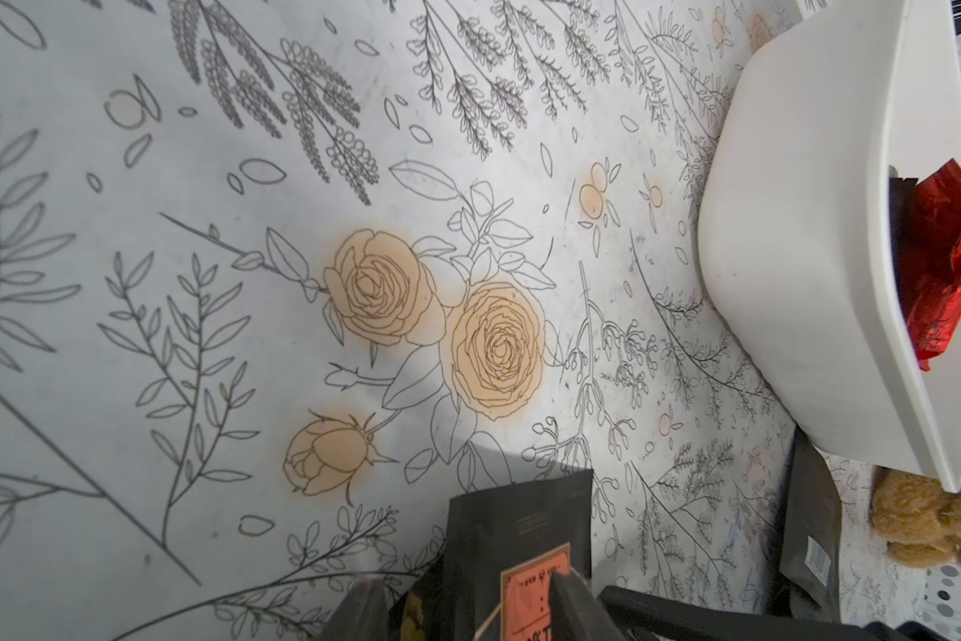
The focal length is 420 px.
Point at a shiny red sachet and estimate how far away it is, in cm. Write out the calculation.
Pixel: (938, 243)
Opposite edges: (940, 169), (940, 353)
Span in the image = 353 - 169 = 184 px
Actual span: about 9.1 cm
Distance from the camera = focal length * actual span / span in the image = 420 * 9.1 / 184 = 20.8 cm
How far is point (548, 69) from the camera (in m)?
0.14
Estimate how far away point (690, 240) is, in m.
0.19
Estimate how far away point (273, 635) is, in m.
0.09
